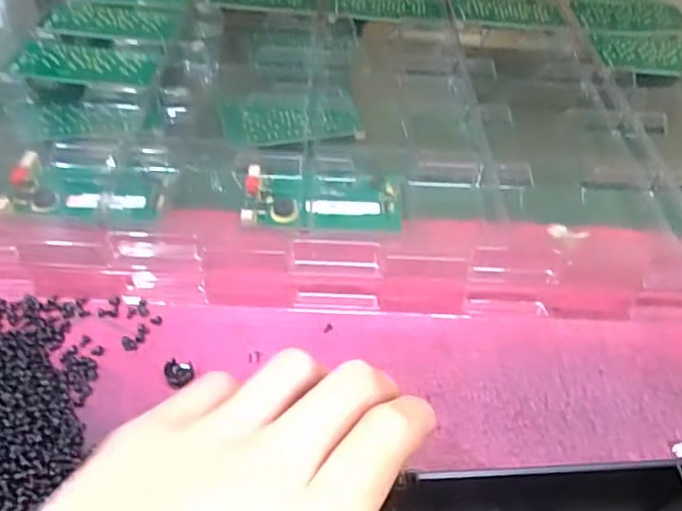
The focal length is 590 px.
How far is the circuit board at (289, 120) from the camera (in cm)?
45.1
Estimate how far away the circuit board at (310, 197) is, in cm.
39.1
